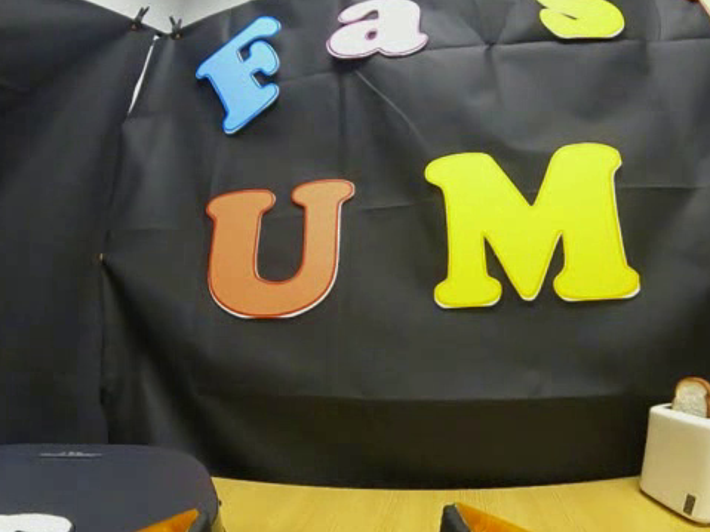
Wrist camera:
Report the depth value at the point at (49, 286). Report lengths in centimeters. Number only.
86.0
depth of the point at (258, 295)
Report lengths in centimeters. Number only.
85.7
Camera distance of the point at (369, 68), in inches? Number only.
34.6
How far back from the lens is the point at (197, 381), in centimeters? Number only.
84.6
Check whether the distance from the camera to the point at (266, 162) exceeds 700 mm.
yep
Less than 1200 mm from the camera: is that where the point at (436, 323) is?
yep
